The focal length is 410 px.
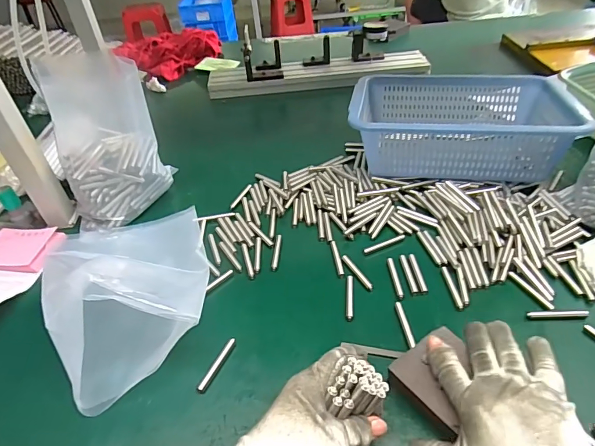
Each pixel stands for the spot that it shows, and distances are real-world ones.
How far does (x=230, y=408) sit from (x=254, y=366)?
44mm

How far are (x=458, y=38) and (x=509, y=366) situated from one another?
103.6 cm

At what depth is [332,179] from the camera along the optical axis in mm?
608

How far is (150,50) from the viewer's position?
3.583ft

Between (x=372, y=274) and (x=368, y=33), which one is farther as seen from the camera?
(x=368, y=33)

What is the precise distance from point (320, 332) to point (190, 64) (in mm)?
895

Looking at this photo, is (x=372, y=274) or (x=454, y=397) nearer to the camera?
(x=454, y=397)

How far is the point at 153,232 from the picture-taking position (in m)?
0.578

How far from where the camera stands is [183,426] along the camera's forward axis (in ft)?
1.174

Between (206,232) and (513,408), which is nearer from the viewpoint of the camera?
(513,408)

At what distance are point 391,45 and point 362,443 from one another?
1110 millimetres

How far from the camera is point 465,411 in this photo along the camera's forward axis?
30.1cm

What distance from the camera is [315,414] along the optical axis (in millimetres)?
293

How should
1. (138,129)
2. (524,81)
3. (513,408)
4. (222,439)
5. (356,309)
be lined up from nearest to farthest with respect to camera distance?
(513,408) → (222,439) → (356,309) → (138,129) → (524,81)

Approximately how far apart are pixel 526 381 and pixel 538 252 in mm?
214

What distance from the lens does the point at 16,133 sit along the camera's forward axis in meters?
0.506

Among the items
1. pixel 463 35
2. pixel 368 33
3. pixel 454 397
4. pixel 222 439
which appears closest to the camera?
pixel 454 397

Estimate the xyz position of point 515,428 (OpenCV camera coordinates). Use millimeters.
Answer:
(147, 138, 271)

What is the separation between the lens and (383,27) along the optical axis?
0.925 m

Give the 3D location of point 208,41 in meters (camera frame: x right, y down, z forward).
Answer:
(-0.233, -0.480, 1.086)

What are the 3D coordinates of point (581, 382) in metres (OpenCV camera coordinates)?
(0.252, 0.142, 0.357)

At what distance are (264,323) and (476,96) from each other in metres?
0.533

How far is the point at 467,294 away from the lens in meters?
0.436
